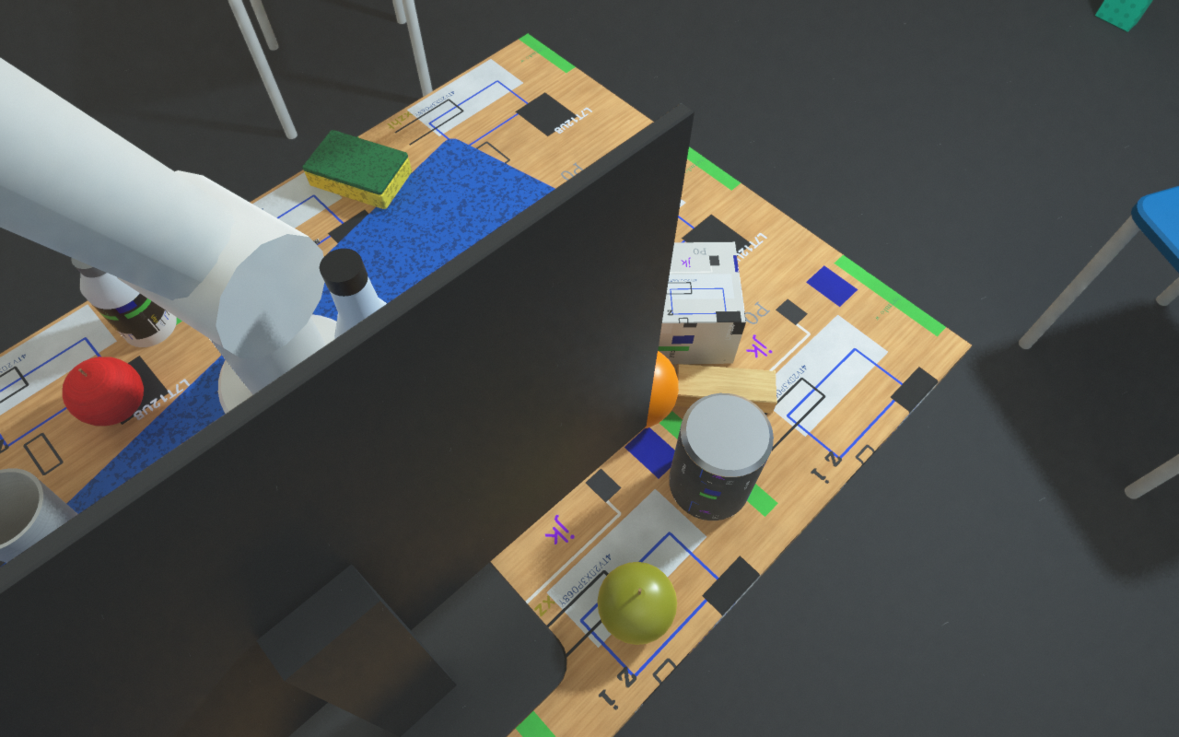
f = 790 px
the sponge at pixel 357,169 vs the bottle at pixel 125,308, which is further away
the sponge

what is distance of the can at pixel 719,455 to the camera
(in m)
0.616 m

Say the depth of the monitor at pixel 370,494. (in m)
0.368 m

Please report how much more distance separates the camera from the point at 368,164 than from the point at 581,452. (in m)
0.328 m

